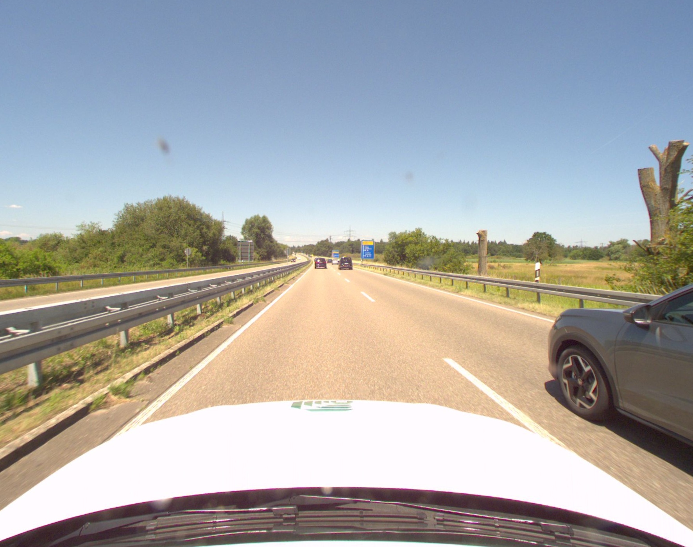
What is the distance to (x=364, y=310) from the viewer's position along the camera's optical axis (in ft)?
37.1

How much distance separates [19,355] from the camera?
11.8 ft

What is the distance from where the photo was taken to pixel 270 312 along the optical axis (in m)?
11.0

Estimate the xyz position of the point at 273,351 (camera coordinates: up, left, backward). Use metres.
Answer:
(-1.27, 1.25, -6.27)

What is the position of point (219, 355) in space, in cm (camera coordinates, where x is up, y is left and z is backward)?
(-130, 207, -599)

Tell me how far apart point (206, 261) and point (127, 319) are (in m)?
47.9

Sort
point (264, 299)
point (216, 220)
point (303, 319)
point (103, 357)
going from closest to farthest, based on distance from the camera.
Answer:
1. point (103, 357)
2. point (303, 319)
3. point (264, 299)
4. point (216, 220)

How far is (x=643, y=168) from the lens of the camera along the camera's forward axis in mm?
15746

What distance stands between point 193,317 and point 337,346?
14.6 ft

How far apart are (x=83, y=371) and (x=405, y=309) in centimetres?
861

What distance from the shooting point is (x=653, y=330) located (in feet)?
10.1

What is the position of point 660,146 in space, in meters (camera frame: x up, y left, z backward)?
(5.38, -13.22, -17.06)

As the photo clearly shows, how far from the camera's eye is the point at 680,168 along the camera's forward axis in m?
16.4

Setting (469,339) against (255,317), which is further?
(255,317)

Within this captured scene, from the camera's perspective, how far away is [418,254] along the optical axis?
4550cm

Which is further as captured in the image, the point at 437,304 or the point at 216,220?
the point at 216,220

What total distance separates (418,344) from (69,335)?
5.27 m

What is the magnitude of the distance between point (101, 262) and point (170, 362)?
43571 millimetres

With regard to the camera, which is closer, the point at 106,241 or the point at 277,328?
the point at 277,328

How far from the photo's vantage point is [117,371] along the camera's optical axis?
4.58m

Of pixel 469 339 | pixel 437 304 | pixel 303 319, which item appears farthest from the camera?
pixel 437 304

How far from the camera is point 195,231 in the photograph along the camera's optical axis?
49806 millimetres

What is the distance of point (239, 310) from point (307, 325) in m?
2.96
